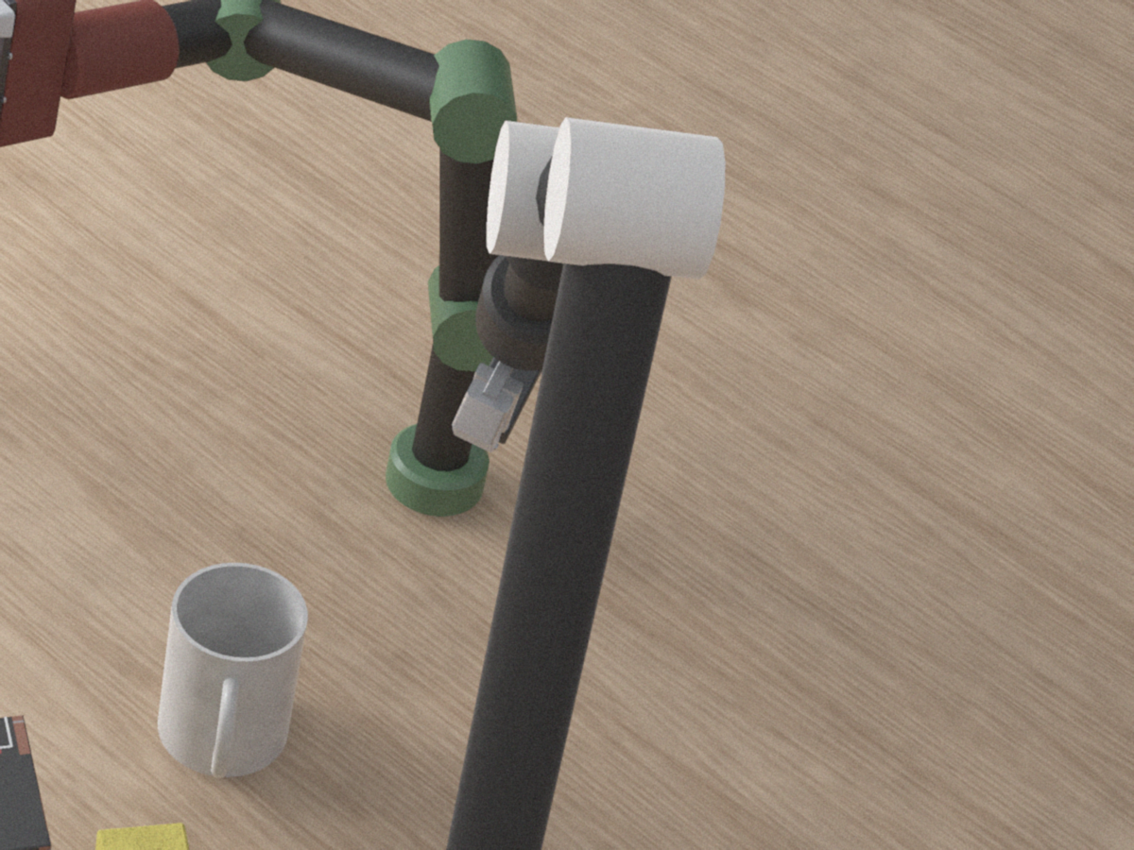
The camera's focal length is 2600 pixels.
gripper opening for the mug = 0.08 m
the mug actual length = 0.14 m
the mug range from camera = 1.64 m
